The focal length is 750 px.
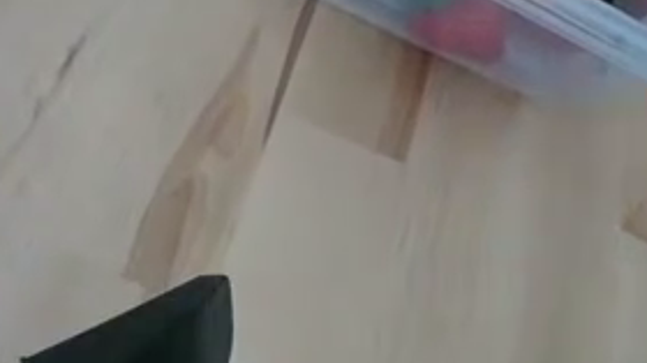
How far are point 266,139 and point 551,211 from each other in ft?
0.337

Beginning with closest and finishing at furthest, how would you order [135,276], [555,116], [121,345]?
1. [121,345]
2. [135,276]
3. [555,116]

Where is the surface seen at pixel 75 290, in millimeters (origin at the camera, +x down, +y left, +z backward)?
(26, 59, -190)

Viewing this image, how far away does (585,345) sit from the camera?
24.0 centimetres

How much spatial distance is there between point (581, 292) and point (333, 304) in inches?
3.59

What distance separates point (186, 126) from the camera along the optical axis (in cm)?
21.5

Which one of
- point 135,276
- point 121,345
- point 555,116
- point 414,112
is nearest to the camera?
point 121,345

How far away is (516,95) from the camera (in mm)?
265

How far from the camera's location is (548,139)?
0.264m

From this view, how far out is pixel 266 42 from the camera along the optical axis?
0.765ft

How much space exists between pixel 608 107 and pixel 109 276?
193 mm

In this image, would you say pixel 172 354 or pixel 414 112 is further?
pixel 414 112

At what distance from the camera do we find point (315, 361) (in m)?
0.205

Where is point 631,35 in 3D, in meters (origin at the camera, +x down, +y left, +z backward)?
(-0.041, -0.086, -0.198)

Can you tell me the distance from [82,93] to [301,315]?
3.25 inches

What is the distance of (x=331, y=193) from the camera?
0.224 m

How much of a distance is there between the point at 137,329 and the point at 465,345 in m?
0.153

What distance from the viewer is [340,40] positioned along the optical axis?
0.244 meters

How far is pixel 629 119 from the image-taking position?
285 millimetres

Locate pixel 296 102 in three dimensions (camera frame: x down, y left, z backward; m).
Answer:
(-0.024, 0.007, -0.230)

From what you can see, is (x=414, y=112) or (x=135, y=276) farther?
(x=414, y=112)

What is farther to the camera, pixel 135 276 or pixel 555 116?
pixel 555 116

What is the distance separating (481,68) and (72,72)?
0.423ft
